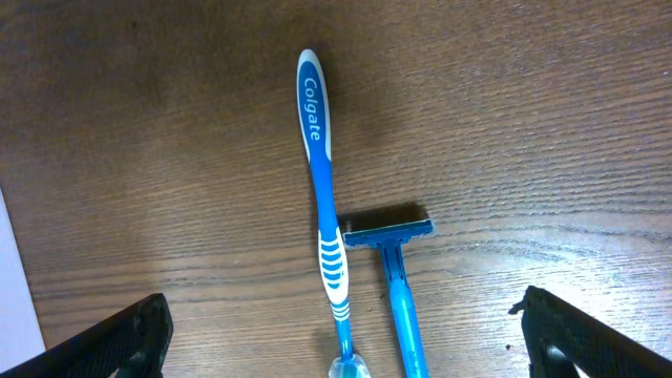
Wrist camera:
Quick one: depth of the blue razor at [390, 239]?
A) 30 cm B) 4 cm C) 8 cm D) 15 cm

D

